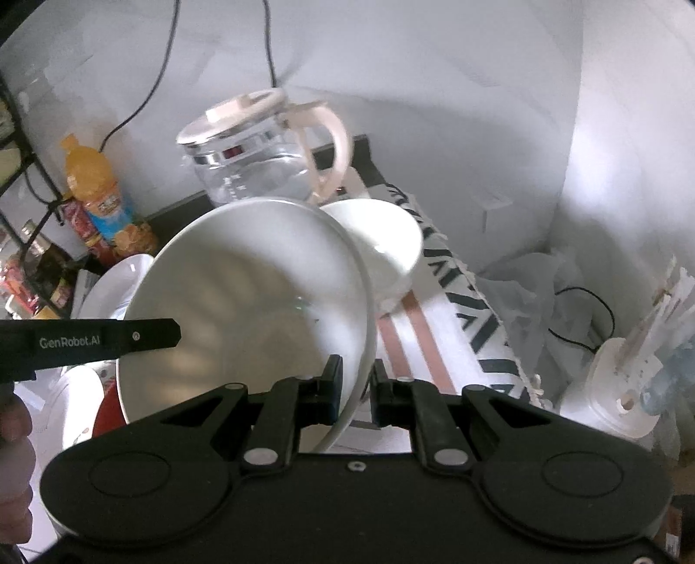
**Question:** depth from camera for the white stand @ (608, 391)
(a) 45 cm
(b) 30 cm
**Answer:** (a)

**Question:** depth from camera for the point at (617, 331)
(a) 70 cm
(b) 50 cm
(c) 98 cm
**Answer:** (a)

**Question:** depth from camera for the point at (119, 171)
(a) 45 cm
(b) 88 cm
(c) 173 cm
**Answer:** (a)

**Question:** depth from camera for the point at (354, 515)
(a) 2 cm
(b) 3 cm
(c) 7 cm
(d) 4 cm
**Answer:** (d)

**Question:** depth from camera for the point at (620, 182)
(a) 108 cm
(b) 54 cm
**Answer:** (b)

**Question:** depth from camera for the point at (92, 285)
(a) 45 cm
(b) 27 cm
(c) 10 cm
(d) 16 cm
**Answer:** (a)

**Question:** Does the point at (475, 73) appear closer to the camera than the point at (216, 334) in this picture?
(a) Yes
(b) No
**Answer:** (b)

